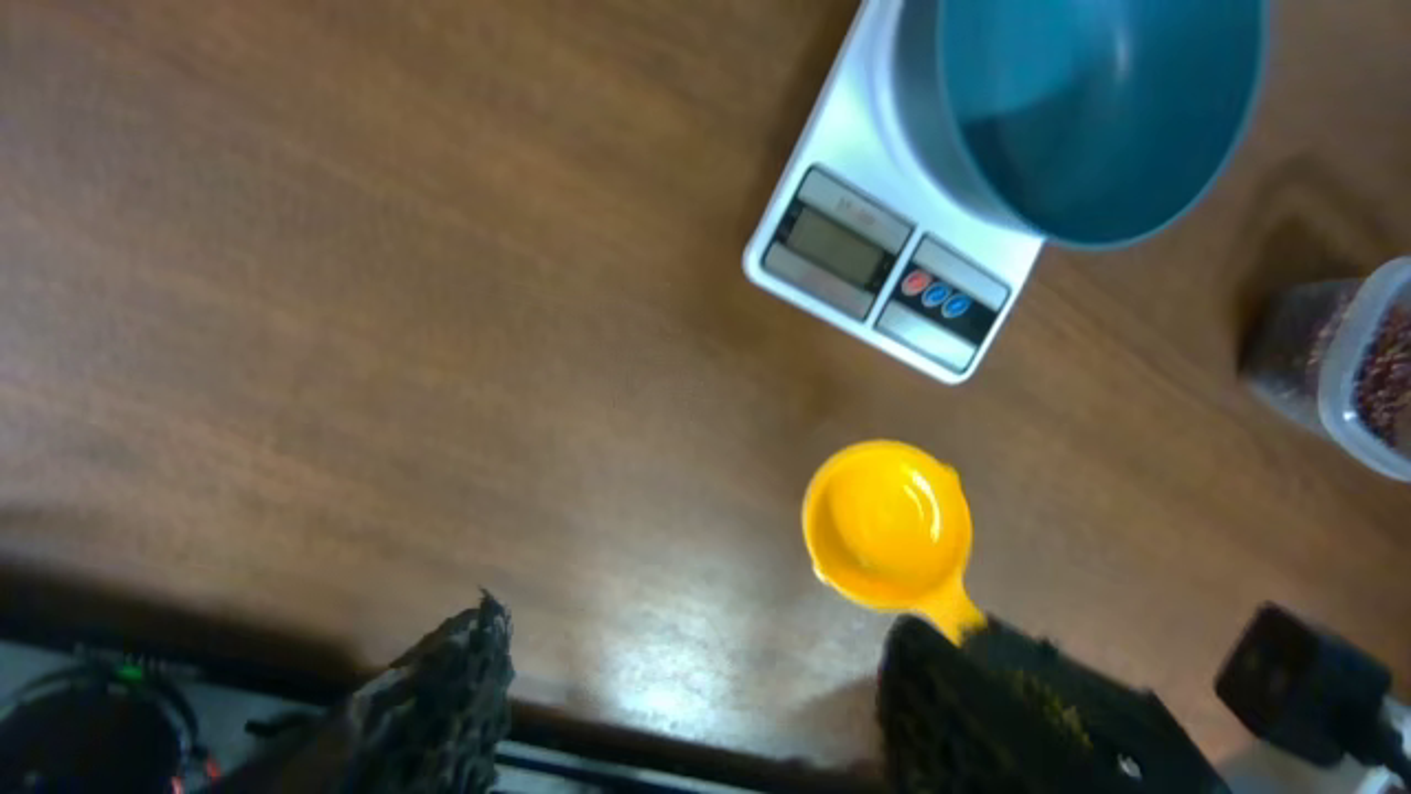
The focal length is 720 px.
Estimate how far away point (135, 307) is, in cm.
28.4
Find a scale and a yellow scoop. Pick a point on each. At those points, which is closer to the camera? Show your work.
Scale: pixel (869, 250), depth ≈ 36.5 cm
Yellow scoop: pixel (885, 499), depth ≈ 28.8 cm
Compare the depths: 28.8 < 36.5
Closer: yellow scoop
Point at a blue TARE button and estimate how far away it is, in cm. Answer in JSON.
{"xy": [957, 305], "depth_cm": 38.9}
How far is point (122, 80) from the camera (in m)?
0.270
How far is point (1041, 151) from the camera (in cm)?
36.3
